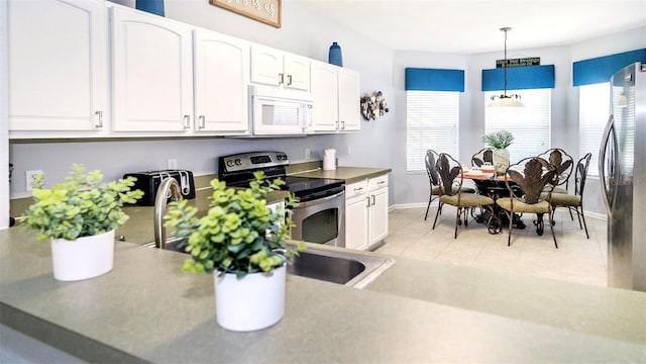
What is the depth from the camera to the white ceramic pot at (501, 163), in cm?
537.5
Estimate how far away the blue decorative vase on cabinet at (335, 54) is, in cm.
428.9
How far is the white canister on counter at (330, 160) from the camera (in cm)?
455.1
